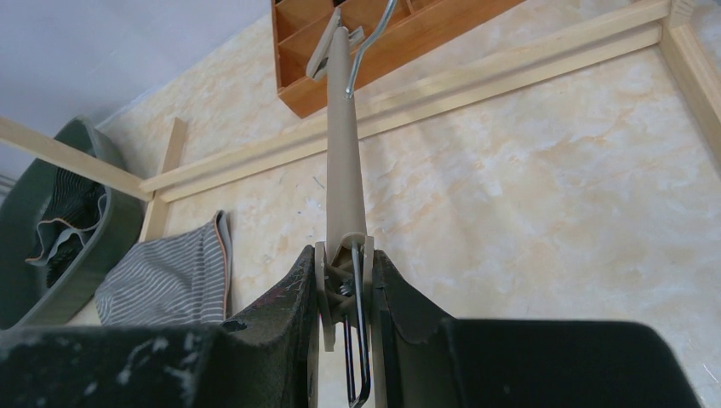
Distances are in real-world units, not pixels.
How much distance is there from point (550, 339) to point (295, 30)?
56.5 cm

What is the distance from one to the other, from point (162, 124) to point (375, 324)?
649mm

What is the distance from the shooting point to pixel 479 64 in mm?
317

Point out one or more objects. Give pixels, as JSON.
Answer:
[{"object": "beige hanger", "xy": [346, 144]}]

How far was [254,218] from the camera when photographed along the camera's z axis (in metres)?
0.434

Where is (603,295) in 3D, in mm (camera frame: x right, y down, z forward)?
(165, 62, 247)

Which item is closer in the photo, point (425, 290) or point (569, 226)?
point (569, 226)

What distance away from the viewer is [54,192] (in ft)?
2.121

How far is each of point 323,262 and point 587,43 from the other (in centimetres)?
29.6

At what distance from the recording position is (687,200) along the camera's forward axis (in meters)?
0.245

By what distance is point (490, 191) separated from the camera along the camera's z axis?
0.312 metres

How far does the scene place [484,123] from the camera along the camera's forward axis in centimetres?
33.9

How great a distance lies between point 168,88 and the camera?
0.674m

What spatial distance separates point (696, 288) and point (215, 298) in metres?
0.403

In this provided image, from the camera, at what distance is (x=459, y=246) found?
1.005 ft

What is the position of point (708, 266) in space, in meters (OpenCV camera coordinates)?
(0.218, 0.039, 0.227)

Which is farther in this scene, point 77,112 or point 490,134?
point 77,112

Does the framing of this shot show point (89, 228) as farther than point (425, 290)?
Yes
